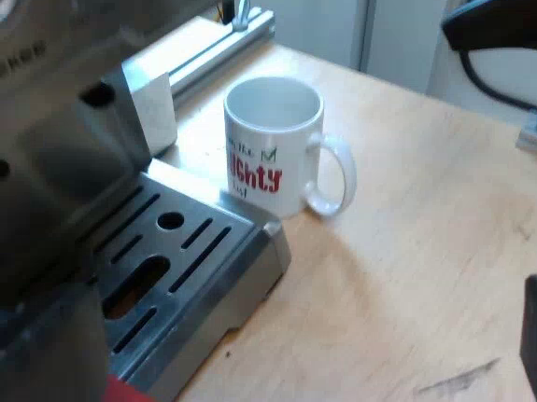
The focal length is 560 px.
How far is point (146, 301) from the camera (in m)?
0.353
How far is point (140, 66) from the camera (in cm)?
50.6
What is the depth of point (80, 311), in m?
0.103
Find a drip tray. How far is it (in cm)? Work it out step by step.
Position in the image: (188, 266)
Endpoints: (105, 213), (229, 328)
Span in pixels = sqrt((229 - 105)^2 + (328 - 213)^2) = 169 px
Real span: about 12.1 cm
Depth = focal length * real span / span in pixels = 560 * 12.1 / 169 = 40.1 cm
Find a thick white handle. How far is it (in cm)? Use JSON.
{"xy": [327, 208], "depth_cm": 49.0}
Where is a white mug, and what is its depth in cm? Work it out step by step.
Position in the image: (273, 113)
Endpoints: (287, 77), (293, 213)
Span in pixels = sqrt((293 - 287)^2 + (213 - 77)^2) = 136 px
Real span: about 11.7 cm
Depth = focal length * real span / span in pixels = 560 * 11.7 / 136 = 48.2 cm
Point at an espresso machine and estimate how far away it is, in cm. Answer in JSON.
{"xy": [134, 262], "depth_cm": 37.6}
